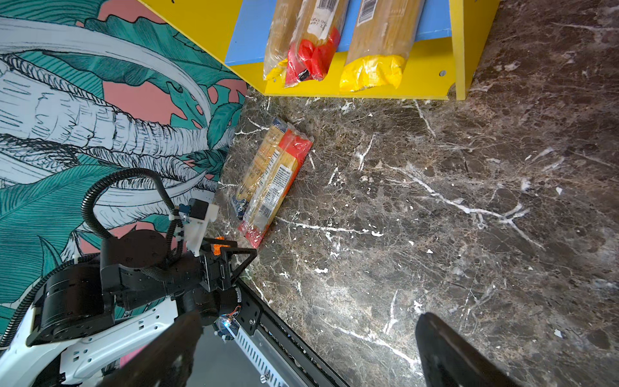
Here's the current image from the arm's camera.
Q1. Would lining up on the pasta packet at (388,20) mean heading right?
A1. Yes

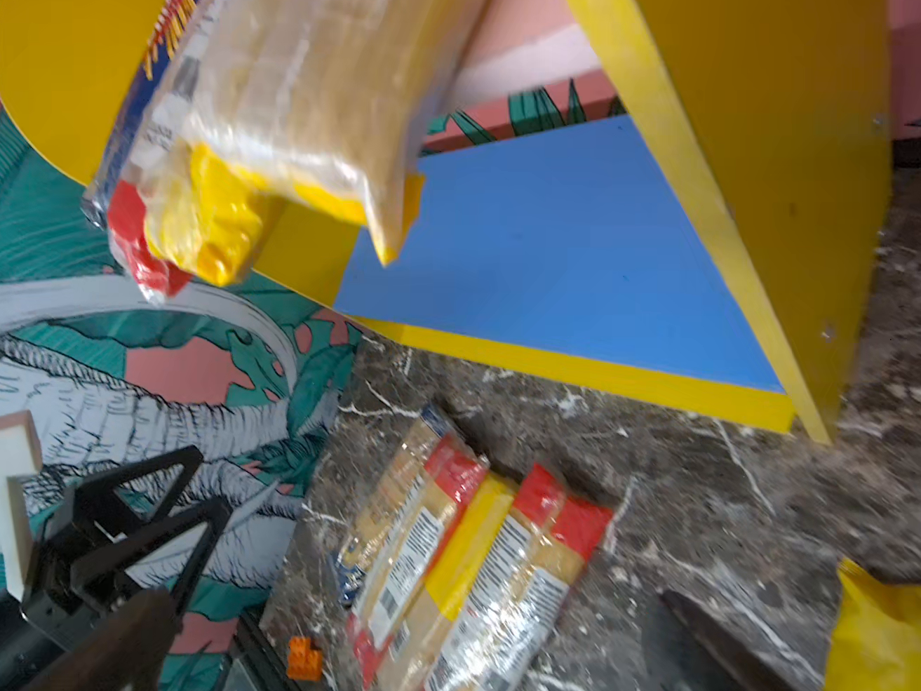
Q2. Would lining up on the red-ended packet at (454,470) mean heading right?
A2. Yes

